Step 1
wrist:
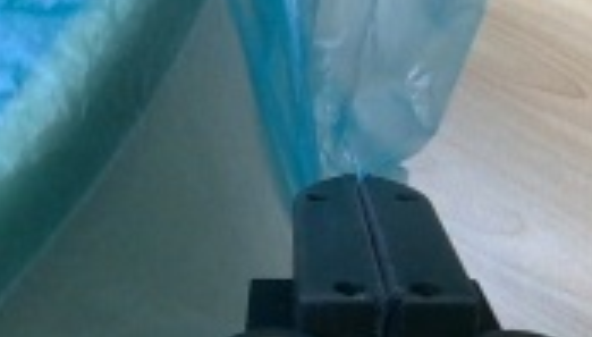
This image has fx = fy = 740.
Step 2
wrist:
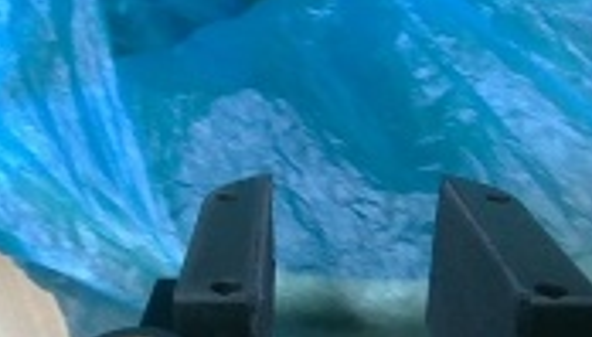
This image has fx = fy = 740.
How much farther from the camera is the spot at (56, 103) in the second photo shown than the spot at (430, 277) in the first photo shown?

0.057 m

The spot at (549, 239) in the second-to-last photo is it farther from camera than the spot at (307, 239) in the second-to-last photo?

yes

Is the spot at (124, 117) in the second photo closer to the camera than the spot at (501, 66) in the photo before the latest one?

yes

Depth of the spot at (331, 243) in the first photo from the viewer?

0.092 m

